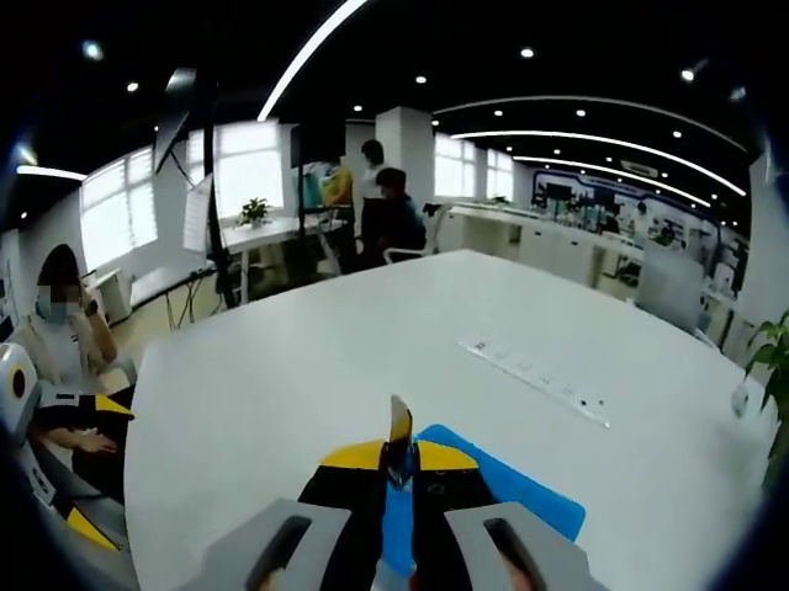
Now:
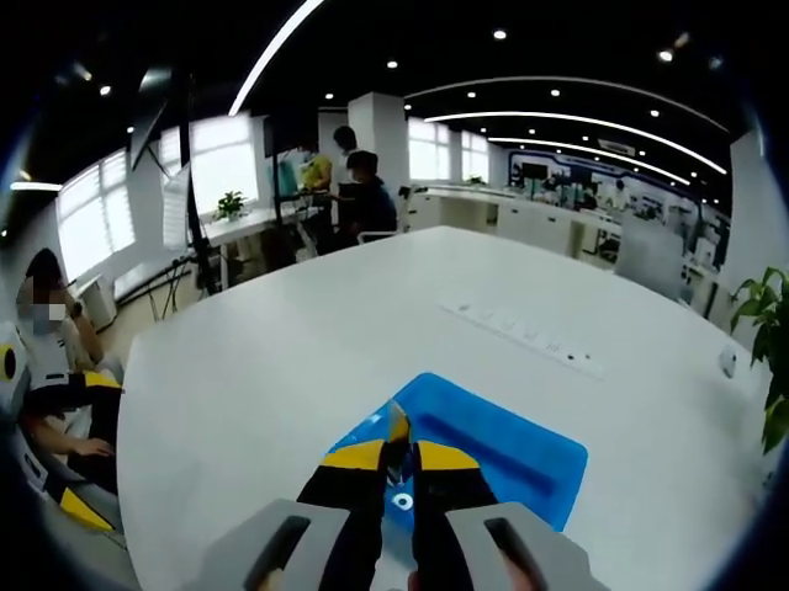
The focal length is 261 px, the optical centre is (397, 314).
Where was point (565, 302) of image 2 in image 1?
[583, 340]
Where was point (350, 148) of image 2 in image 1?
[378, 162]
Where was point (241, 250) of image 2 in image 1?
[262, 256]
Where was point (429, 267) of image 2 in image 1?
[449, 297]
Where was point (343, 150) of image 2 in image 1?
[370, 164]
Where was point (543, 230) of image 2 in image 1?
[565, 254]
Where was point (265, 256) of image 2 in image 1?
[287, 266]
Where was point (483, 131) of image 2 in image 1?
[509, 149]
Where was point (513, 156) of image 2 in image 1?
[538, 176]
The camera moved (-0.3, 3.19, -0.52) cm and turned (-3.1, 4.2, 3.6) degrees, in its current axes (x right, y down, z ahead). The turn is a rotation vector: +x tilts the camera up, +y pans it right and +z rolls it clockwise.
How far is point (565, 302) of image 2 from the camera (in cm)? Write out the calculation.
Same point in image 1: (583, 340)
Lens distortion: too large to triangulate
Depth by eye ≈ 45.7 cm
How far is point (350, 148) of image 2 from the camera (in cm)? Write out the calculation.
Same point in image 1: (378, 162)
Lens distortion: too large to triangulate
Depth by eye ≈ 207.2 cm
